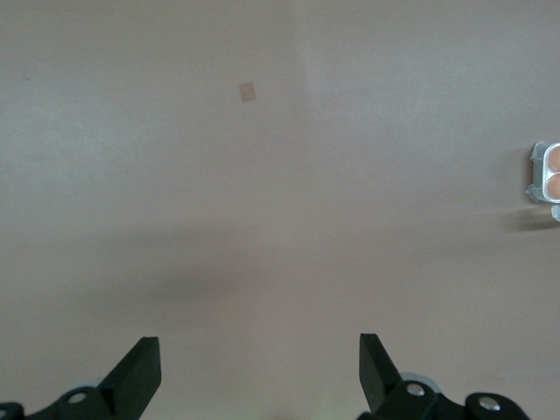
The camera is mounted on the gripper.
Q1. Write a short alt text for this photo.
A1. Open black gripper jaws facing a mostly bare pale surface

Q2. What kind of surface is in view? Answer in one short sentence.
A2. It is a plain, smooth, pale greyish-beige surface.

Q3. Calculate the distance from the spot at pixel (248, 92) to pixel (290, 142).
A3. 10.7 centimeters

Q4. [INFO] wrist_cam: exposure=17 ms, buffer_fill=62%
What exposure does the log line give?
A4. 17 ms

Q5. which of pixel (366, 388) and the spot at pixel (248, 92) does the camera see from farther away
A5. the spot at pixel (248, 92)

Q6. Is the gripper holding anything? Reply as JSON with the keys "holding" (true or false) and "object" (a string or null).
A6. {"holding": false, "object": null}

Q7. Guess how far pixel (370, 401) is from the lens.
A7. 13.1 centimeters

